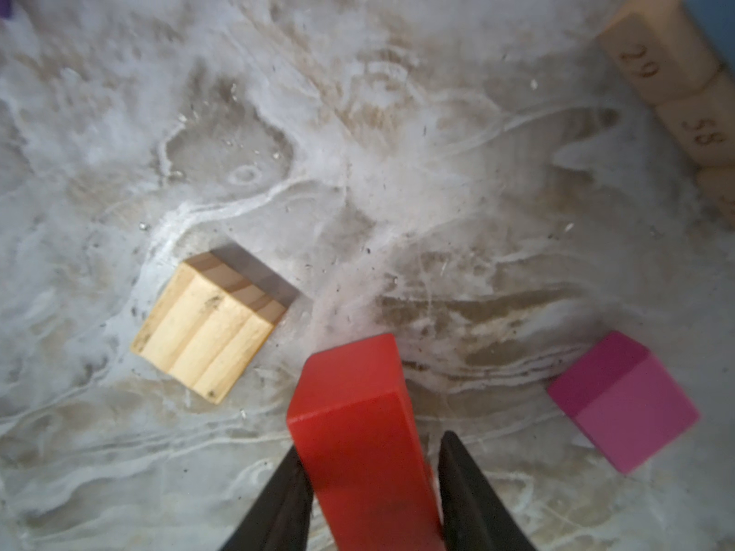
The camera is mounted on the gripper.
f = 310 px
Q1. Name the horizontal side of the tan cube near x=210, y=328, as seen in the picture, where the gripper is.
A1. right

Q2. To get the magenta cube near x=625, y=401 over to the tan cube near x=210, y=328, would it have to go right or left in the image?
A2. left

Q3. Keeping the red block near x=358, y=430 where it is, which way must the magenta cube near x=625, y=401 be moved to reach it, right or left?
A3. left

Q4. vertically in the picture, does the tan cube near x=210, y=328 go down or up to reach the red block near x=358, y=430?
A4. down

